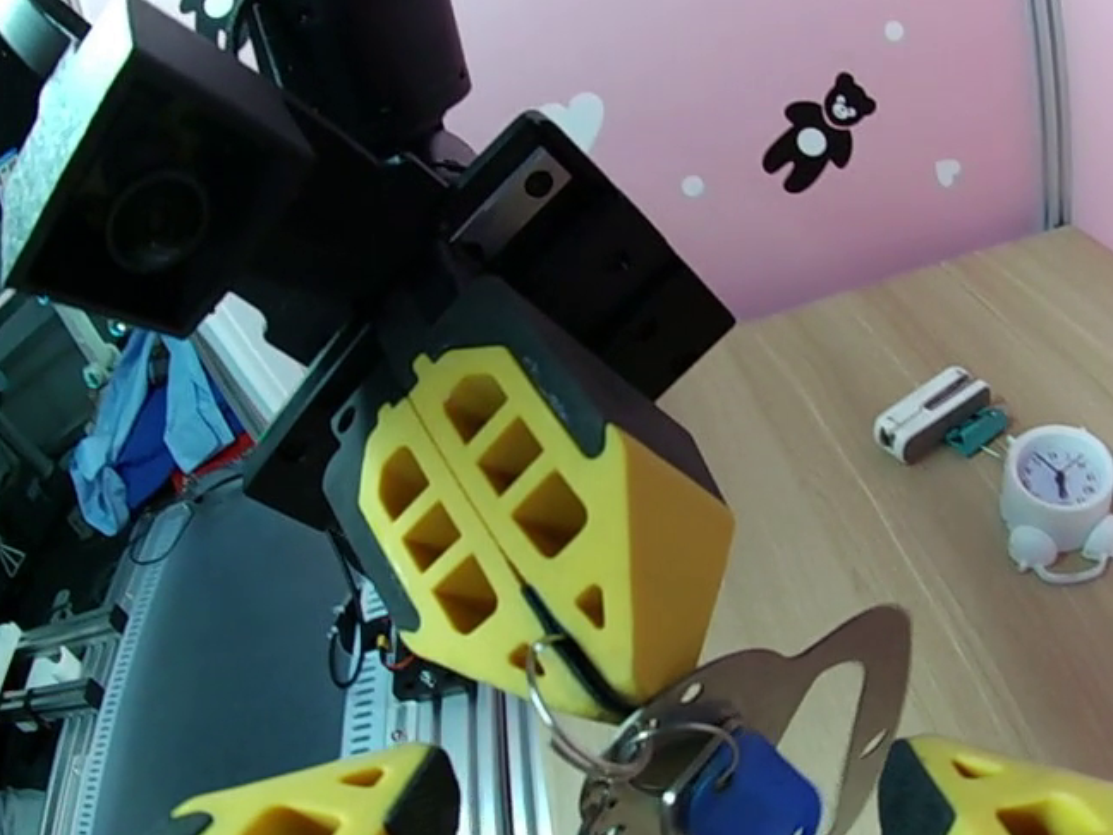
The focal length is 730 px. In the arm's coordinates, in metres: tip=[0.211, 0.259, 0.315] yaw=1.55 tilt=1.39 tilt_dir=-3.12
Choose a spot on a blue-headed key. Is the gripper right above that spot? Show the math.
Blue-headed key: at (748, 811)
Where the gripper would land: (690, 803)
Error right in the picture ~ 0.007 m
Error up in the picture ~ 0.002 m
Picture right, in the arm's axes = (cos(yaw), sin(yaw)) = (cos(1.55), sin(1.55)) = (0.021, 1.000)
Picture up, in the arm's axes = (-sin(yaw), cos(yaw)) = (-1.000, 0.021)
Move = error right * picture right + error up * picture up = 0.007 * (0.021, 1.000) + 0.002 * (-1.000, 0.021) = (-0.002, 0.007) m
New position = tip + move = (0.211, 0.259) + (-0.002, 0.007) = (0.209, 0.266) m
Length of the move = sqrt((-0.002)**2 + 0.007**2) = 0.007 m
Lined up (within 0.02 m)? 0.007 < 0.02, so yes
